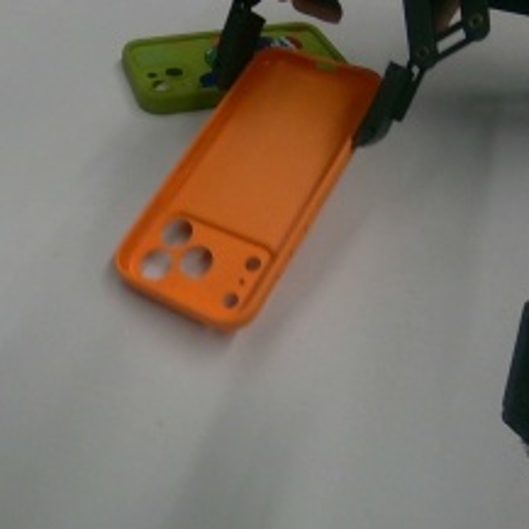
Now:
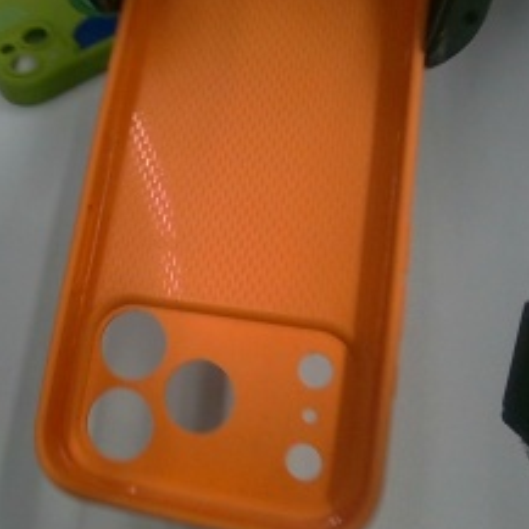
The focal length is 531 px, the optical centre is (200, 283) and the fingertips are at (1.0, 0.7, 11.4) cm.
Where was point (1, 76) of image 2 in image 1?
[142, 90]
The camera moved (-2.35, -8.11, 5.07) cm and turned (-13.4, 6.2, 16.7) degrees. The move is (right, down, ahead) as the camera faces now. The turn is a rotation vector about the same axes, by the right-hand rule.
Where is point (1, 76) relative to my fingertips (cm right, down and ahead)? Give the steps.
In image 1: (142, 90)
Lens distortion: small
Without the rotation = (142, 90) rotated by (13.4, -6.2, -16.7) degrees = (-8, -33)
Parallax in y = -33 - 76 = -109 px
Pixels from centre = -33 - 283 = -316 px
Depth = (focal length * move down - pixels from centre * move ahead) / parallax = (531 * (-8.11) - (-316) * 5.07) / (-109) = (-4306.41 - (-1602.12)) / (-109) = -2704.29 / (-109) = 24.8 cm
Right of the camera = (x - centre x) * depth / focal length = (1 - 200) * 24.8 / 531 = -9.3 cm
Down from the camera = (y - centre y) * depth / focal length = (76 - 283) * 24.8 / 531 = -9.7 cm
From the fingertips = (right, down, depth) - fingertips = (-9.3, -9.7, 24.8) - (1.0, 0.7, 11.4) = (-10.3, -10.4, 13.4) cm
Is that point where the fingertips would close? no
